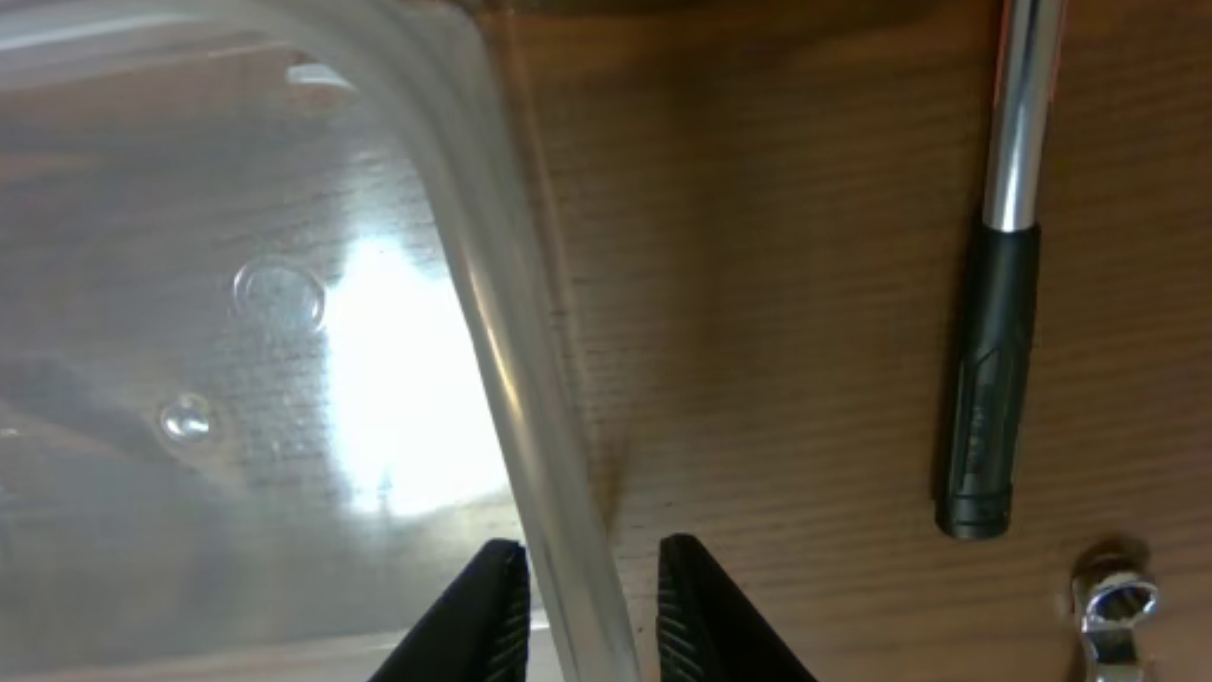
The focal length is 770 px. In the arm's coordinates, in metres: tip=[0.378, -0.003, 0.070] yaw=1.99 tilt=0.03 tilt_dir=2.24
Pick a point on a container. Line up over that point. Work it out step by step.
Container: at (200, 401)
Going straight down, the gripper lands at: (569, 320)
Gap right in the image ≈ -0.086 m
Gap up in the image ≈ -0.022 m
Image right, in the arm's axes = (cos(yaw), sin(yaw)) = (cos(1.99), sin(1.99)) = (-0.407, 0.913)
Image up, in the arm's axes = (-sin(yaw), cos(yaw)) = (-0.913, -0.407)
Move = gap right × image right + gap up × image up = -0.086 × (-0.407, 0.913) + (-0.022) × (-0.913, -0.407) = (0.055, -0.070) m
New position = tip + move = (0.378, -0.003) + (0.055, -0.070) = (0.433, -0.073) m
Length of the move = √(0.055² + (-0.070)²) = 0.089 m
Lined up before moving (within 0.02 m)? 0.089 ≥ 0.02, so no
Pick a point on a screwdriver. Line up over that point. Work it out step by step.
Screwdriver: at (974, 489)
Going straight down, the gripper lands at: (569, 320)
Gap right in the image ≈ 0.095 m
Gap up in the image ≈ -0.039 m
Image right, in the arm's axes = (cos(yaw), sin(yaw)) = (cos(1.99), sin(1.99)) = (-0.407, 0.913)
Image up, in the arm's axes = (-sin(yaw), cos(yaw)) = (-0.913, -0.407)
Move = gap right × image right + gap up × image up = 0.095 × (-0.407, 0.913) + (-0.039) × (-0.913, -0.407) = (-0.003, 0.103) m
New position = tip + move = (0.378, -0.003) + (-0.003, 0.103) = (0.375, 0.100) m
Length of the move = √((-0.003)² + 0.103²) = 0.103 m
Lined up before moving (within 0.02 m)? 0.103 ≥ 0.02, so no
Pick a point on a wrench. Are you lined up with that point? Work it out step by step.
Wrench: at (1116, 593)
Going straight down, the gripper lands at: (569, 320)
Gap right in the image ≈ 0.146 m
Gap up in the image ≈ -0.078 m
Image right, in the arm's axes = (cos(yaw), sin(yaw)) = (cos(1.99), sin(1.99)) = (-0.407, 0.913)
Image up, in the arm's axes = (-sin(yaw), cos(yaw)) = (-0.913, -0.407)
Move = gap right × image right + gap up × image up = 0.146 × (-0.407, 0.913) + (-0.078) × (-0.913, -0.407) = (0.012, 0.165) m
New position = tip + move = (0.378, -0.003) + (0.012, 0.165) = (0.390, 0.162) m
Length of the move = √(0.012² + 0.165²) = 0.165 m
Lined up (within 0.02 m)? 0.165 ≥ 0.02, so no
